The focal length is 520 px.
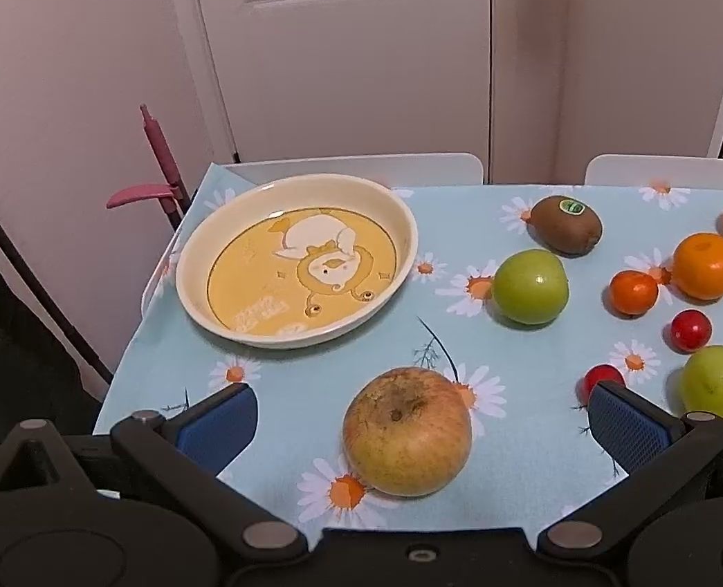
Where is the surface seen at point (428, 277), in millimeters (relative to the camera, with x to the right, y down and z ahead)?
(55, -13, 420)

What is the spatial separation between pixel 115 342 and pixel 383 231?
831 mm

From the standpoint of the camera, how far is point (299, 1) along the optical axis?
3.796 feet

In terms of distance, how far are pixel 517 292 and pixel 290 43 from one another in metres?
1.154

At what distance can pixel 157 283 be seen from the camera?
403 millimetres

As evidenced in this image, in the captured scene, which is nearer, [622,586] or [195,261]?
[622,586]

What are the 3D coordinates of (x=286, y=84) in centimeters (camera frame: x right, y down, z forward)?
(-21.7, -57.2, 133.5)

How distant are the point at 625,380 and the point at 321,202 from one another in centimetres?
31.3

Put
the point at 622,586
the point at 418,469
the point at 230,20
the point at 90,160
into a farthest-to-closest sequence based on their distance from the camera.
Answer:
1. the point at 230,20
2. the point at 90,160
3. the point at 418,469
4. the point at 622,586

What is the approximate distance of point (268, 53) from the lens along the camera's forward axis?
1272 millimetres

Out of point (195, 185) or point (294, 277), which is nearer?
point (294, 277)

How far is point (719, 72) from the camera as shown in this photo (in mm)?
438

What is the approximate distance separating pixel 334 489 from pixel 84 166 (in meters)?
0.901

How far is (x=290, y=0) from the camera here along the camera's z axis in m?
1.157

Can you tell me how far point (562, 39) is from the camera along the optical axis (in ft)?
3.729

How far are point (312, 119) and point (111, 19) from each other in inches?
25.70

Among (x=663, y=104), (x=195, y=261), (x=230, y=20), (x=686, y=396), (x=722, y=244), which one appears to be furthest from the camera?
(x=230, y=20)

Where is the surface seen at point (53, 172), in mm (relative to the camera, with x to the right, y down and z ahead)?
(-582, -214, 823)

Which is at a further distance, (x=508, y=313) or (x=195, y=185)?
(x=195, y=185)

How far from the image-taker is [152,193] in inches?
25.84

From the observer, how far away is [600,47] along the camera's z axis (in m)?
0.869

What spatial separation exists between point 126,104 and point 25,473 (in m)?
1.169

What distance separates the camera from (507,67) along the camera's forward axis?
47.95 inches
